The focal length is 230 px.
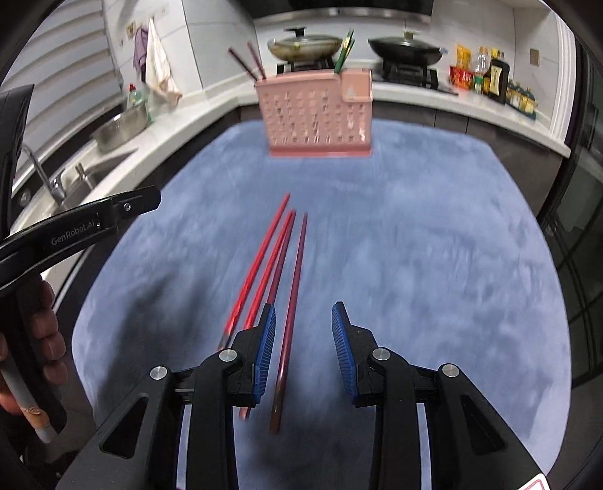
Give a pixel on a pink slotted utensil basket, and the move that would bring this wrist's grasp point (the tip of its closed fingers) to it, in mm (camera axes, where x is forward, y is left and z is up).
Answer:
(316, 117), offset (198, -21, 254)

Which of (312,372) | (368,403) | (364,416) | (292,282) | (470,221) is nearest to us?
(368,403)

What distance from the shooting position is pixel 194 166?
43.7 centimetres

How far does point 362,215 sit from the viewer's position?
279mm

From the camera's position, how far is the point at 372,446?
12.7cm

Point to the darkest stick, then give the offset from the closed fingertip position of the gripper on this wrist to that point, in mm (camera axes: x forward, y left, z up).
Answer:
(296, 283), offset (99, 8, 7)

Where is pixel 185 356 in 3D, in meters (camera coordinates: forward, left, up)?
(0.192, 0.115, -0.101)

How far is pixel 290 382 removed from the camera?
6.74 inches

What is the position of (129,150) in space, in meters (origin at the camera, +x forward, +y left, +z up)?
(0.492, 0.510, 0.301)

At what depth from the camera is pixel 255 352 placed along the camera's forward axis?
82mm

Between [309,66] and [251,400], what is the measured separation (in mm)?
1097

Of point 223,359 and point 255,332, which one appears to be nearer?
point 223,359

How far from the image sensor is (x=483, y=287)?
192mm

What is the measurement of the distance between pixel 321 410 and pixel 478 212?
31.5 centimetres

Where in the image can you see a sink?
(87, 181)

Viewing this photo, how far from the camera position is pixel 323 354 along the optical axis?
0.602 feet

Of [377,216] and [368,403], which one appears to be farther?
[377,216]

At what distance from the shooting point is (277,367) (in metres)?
0.180

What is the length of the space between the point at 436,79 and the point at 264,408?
3.489 feet

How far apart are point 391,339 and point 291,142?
0.340 m
